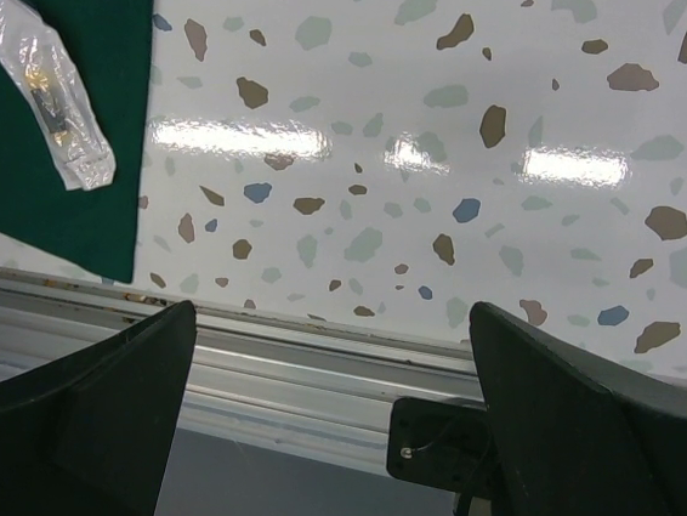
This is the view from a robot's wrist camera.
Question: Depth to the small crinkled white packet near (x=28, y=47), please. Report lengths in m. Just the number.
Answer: 0.273

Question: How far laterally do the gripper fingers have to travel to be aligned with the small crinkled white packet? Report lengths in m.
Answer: 0.177 left

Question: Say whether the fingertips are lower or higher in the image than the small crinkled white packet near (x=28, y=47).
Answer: lower

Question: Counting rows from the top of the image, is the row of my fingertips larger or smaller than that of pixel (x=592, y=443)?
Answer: smaller

